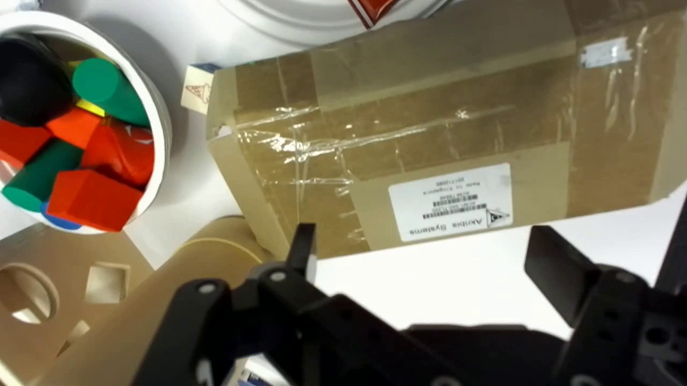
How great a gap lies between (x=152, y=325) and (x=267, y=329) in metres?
0.130

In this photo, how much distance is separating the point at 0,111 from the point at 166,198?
130mm

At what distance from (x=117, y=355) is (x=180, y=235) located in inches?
7.10

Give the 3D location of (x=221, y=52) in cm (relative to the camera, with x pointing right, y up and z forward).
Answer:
(-9.4, 10.9, 30.1)

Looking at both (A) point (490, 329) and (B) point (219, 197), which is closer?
(A) point (490, 329)

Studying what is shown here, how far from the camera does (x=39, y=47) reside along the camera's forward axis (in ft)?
0.816

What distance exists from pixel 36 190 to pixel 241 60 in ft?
0.566

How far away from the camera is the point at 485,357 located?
0.086 metres

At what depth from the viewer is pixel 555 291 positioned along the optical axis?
138 mm

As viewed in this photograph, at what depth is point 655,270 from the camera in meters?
0.322

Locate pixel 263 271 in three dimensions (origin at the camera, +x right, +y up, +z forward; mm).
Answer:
(-25, -23, 117)

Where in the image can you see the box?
(429,124)

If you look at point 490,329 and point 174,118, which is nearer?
point 490,329

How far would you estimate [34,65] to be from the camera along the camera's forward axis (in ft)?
0.800

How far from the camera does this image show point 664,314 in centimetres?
11.0

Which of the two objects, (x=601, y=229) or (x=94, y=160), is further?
(x=601, y=229)

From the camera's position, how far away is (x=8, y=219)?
37.9 cm

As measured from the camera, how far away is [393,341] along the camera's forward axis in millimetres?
81
